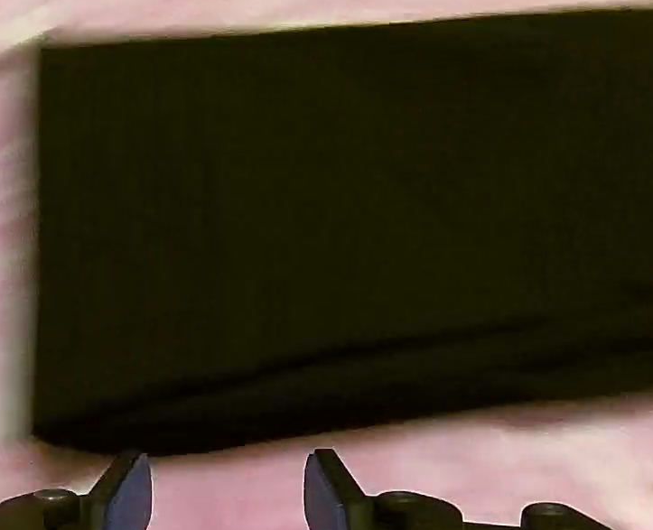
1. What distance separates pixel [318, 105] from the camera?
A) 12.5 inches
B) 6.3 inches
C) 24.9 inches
A
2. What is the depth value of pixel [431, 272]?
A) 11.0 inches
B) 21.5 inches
A
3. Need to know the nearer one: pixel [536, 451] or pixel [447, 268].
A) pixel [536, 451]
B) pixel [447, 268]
A
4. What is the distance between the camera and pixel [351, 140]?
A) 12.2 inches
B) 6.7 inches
A
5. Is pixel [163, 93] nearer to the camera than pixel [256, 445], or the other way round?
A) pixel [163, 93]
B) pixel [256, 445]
B
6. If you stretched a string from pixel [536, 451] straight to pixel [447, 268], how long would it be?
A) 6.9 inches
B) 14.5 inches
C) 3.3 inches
C
